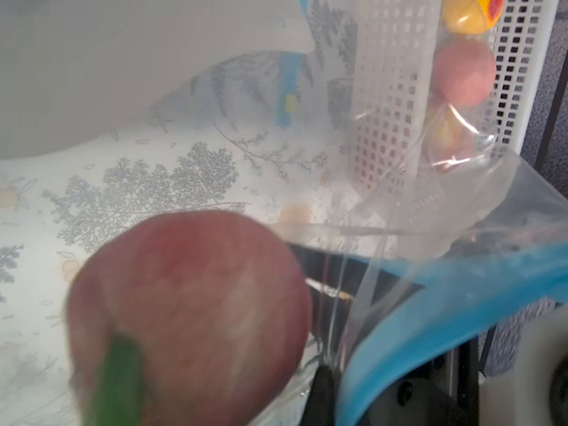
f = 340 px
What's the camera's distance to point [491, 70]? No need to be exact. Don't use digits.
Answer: Thirty-five centimetres.
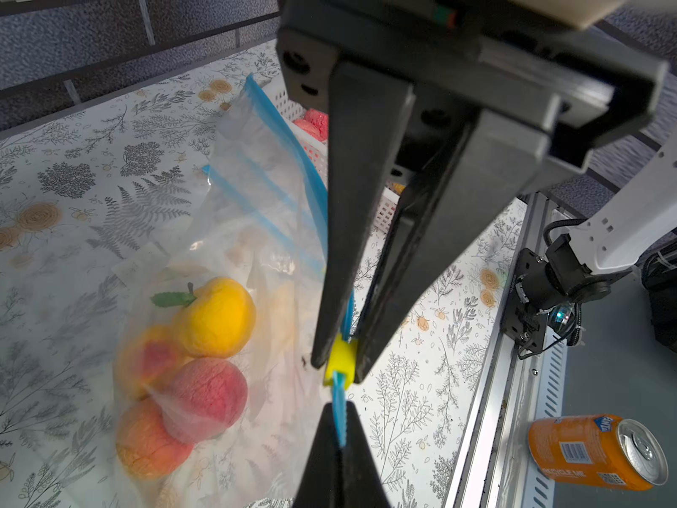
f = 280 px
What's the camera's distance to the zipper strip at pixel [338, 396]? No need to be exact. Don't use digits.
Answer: Eight centimetres.
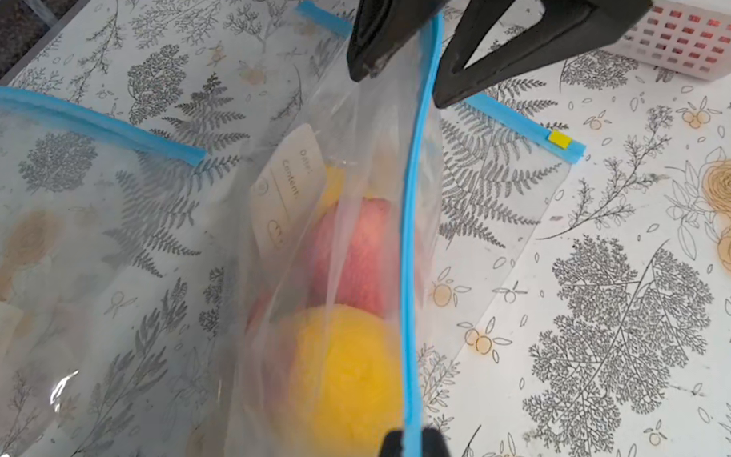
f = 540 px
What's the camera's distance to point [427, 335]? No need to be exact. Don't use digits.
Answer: Thirty-three centimetres.
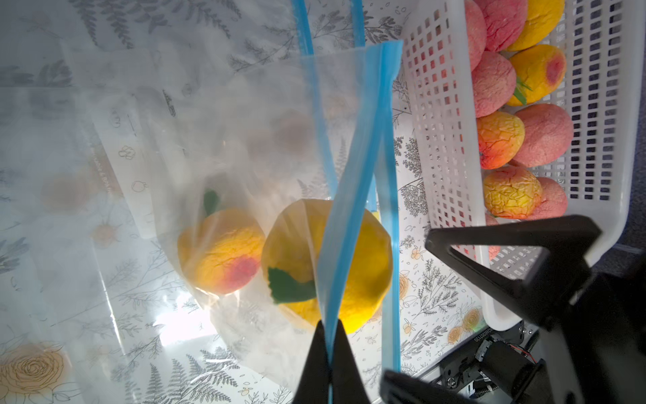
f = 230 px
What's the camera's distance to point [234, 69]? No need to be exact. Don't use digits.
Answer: Twenty centimetres.
